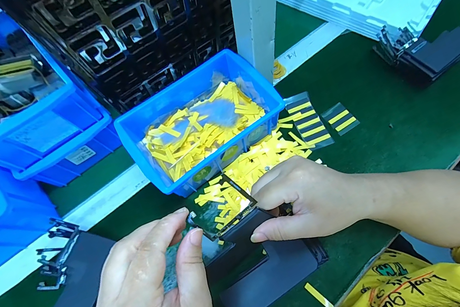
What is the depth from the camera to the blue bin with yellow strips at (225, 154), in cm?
32.7
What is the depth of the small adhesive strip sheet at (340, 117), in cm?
36.6
